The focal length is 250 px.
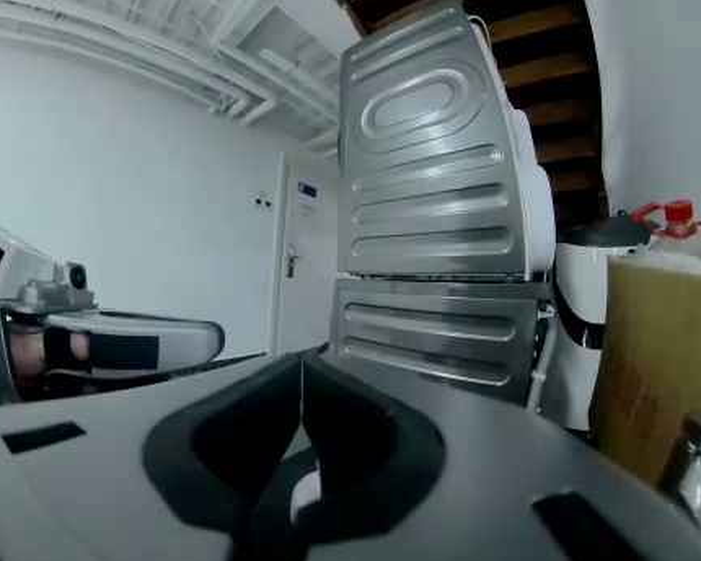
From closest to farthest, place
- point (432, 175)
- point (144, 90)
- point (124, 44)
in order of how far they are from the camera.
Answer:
point (432, 175), point (124, 44), point (144, 90)

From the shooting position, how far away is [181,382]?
0.072 metres

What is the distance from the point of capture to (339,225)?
27.27 inches

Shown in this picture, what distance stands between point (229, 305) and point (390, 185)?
5.596ft

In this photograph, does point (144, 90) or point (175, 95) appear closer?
point (144, 90)

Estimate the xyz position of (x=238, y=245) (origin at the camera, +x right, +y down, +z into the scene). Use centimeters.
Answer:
(-91.4, -27.0, 187.3)

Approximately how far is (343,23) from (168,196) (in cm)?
164.6

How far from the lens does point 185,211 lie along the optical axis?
4.871 feet

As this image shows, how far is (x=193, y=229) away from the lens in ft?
5.099

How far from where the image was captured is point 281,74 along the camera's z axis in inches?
52.75

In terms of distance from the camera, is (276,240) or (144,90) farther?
(276,240)

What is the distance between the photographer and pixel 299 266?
2.392 meters

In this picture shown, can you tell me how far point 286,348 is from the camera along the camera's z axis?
2330 millimetres

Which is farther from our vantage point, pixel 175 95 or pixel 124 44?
pixel 175 95

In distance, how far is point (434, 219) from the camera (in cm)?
54.1

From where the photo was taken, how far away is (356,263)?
0.662 metres

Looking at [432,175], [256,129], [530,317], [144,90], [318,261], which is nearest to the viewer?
[530,317]

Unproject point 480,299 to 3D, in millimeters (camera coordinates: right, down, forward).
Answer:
(262, 44, 491)

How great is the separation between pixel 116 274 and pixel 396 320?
1.674 m

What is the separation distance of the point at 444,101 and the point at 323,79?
1.810 m

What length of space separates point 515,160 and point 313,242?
7.290ft

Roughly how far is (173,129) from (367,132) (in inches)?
65.53

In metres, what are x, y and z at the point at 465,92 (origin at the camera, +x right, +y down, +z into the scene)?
(0.295, -0.429, 0.467)
